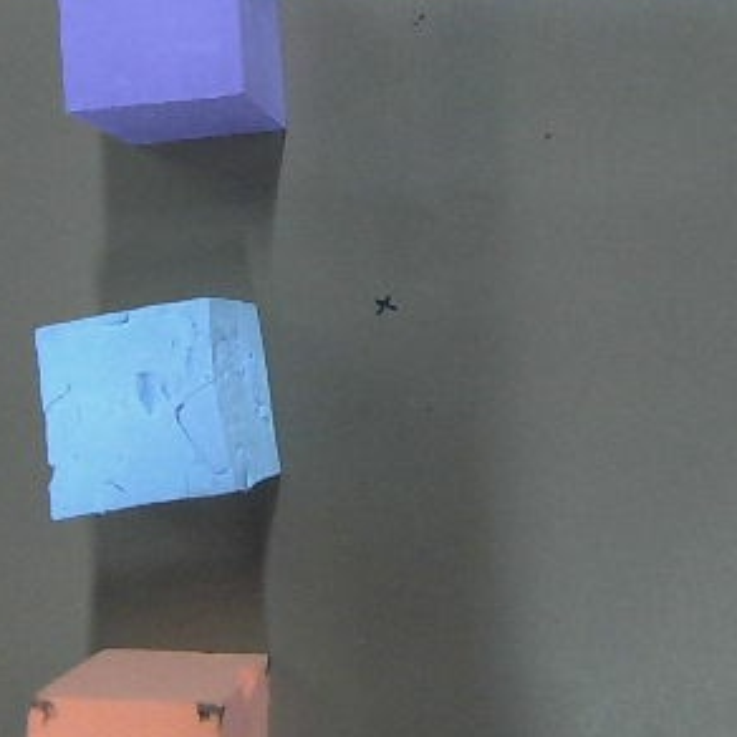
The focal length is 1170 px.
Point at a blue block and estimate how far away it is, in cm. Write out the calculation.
Position in the image: (155, 395)
Edge pixels: (45, 421), (267, 387)
Size in the image = √((267 - 45)² + (421 - 387)²) = 225 px
Physical size ≈ 7.6 cm
Distance from the camera = focal length × physical size / size in the image = 1170 × 7.6 / 225 = 39.5 cm
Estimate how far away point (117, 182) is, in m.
0.435
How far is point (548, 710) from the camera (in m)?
0.401
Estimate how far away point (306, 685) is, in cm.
40.9
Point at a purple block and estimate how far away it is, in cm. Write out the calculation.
Position in the image: (170, 6)
Edge pixels: (62, 42), (276, 21)
Size in the image = √((276 - 62)² + (42 - 21)²) = 215 px
Physical size ≈ 7.3 cm
Distance from the camera = focal length × physical size / size in the image = 1170 × 7.3 / 215 = 39.7 cm
